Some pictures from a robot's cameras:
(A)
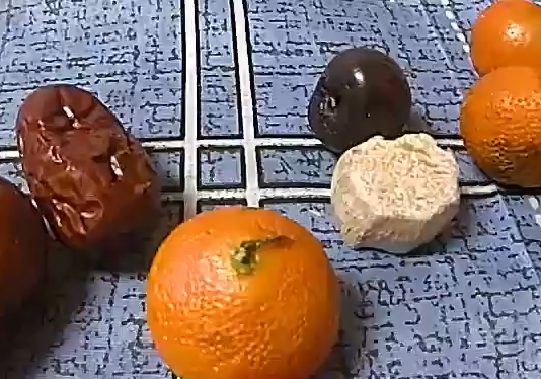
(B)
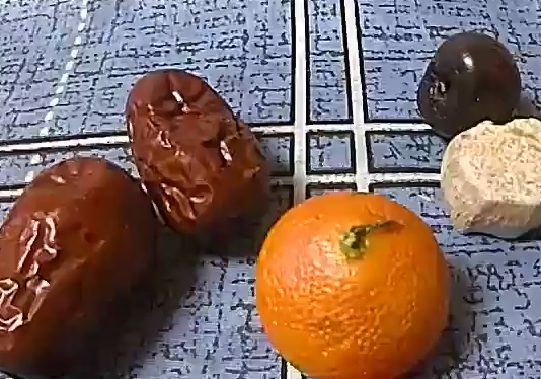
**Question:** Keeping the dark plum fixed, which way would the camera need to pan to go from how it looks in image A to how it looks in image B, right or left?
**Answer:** Left

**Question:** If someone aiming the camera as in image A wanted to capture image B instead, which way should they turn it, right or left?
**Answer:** Left

